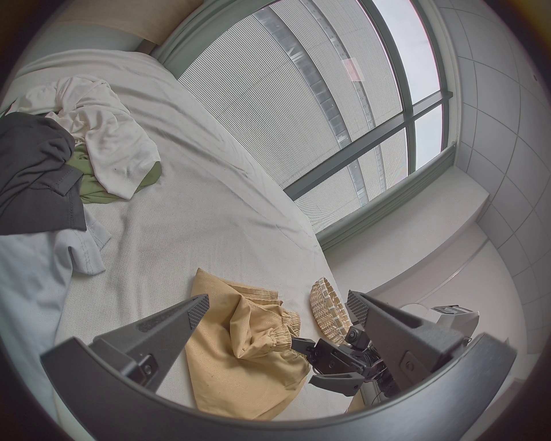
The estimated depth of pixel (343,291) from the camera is 171.9 cm.
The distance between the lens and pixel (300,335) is 33.9 cm.
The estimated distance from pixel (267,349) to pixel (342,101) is 155.1 cm.
